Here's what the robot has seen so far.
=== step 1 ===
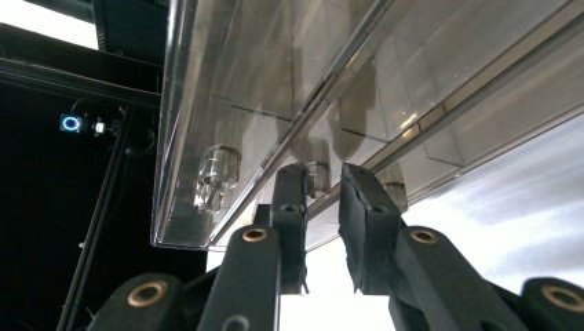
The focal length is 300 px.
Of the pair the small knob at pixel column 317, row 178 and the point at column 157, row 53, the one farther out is the point at column 157, row 53.
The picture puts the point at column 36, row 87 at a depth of 133.9 centimeters.
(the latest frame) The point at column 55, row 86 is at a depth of 134.9 centimeters.
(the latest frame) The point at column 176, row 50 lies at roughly 5.4 centimeters from the camera.
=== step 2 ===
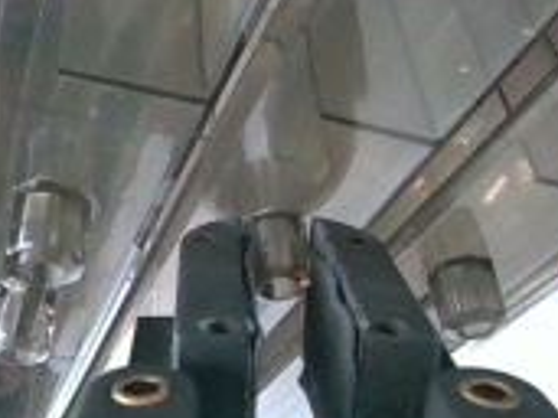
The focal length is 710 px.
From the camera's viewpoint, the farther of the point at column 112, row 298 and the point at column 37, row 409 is the point at column 37, row 409.
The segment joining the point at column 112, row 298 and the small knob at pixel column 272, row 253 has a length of 2.6 centimeters.
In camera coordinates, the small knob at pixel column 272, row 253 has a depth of 8.7 centimeters.
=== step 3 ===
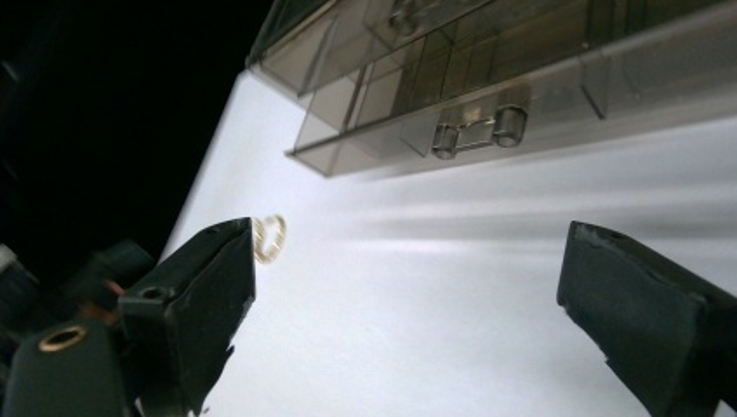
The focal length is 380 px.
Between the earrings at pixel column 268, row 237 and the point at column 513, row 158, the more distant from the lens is the earrings at pixel column 268, row 237.
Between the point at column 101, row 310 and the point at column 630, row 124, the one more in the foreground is the point at column 630, row 124.
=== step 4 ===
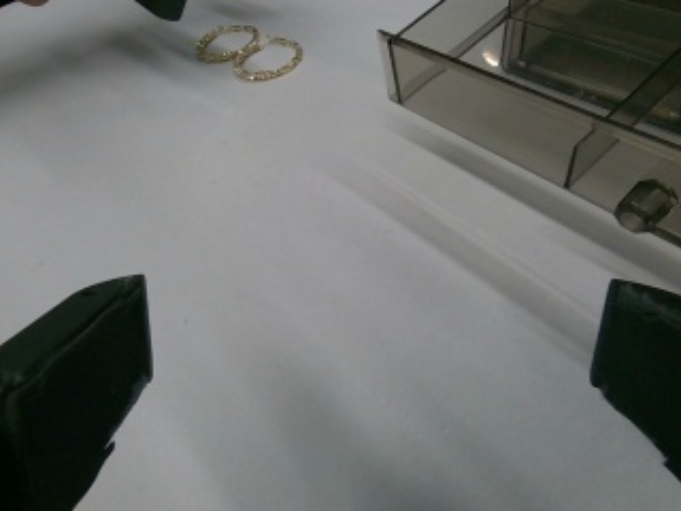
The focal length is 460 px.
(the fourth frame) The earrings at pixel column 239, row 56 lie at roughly 29.5 centimeters from the camera.
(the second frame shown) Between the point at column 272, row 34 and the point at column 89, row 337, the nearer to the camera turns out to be the point at column 272, row 34.
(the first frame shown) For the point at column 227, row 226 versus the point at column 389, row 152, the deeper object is the point at column 227, row 226.
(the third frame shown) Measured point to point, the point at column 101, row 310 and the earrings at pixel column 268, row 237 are 18.4 centimeters apart.
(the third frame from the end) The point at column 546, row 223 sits 9.5 centimeters from the camera.
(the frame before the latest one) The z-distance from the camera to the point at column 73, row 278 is 36.8 centimeters.
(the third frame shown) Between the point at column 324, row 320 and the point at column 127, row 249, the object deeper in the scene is the point at column 127, row 249.
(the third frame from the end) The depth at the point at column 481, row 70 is 7.4 centimeters.
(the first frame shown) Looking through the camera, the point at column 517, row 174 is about 9.2 centimeters away.
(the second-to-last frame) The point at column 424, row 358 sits 17.4 centimeters from the camera.
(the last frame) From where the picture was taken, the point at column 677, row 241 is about 11.6 centimeters away.
